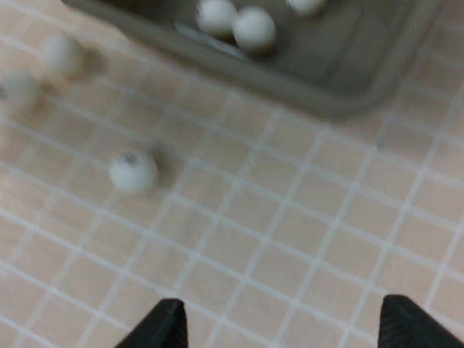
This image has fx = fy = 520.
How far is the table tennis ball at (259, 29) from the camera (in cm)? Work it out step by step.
Physical size: about 4.0 cm
Edges: (233, 29), (275, 29)
Size in pixels = 275 - 233 = 42 px
Depth = focal length * physical size / size in pixels = 520 * 4.0 / 42 = 49.5 cm
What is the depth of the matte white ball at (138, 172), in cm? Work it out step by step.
Physical size: about 4.0 cm
Edges: (109, 172), (157, 172)
Size in pixels = 157 - 109 = 48 px
Depth = focal length * physical size / size in pixels = 520 * 4.0 / 48 = 43.3 cm
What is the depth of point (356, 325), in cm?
42.3
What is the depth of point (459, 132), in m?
0.47
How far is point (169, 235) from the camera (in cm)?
45.6
